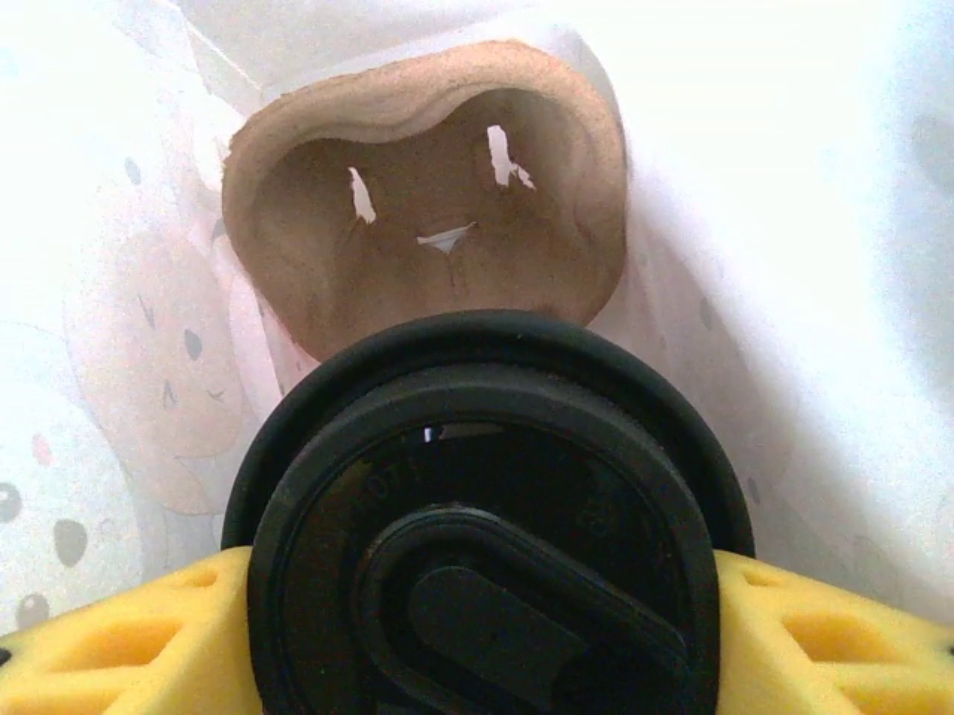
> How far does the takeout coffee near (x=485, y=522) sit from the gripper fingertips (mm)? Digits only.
19
